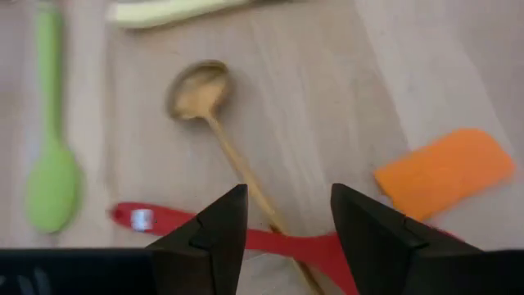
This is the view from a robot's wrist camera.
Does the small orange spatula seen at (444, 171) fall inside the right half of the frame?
Yes.
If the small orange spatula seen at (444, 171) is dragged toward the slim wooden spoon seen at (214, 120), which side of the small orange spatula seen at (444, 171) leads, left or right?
Left.
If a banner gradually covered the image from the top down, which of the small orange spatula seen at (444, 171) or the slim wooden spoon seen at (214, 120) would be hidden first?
The slim wooden spoon.
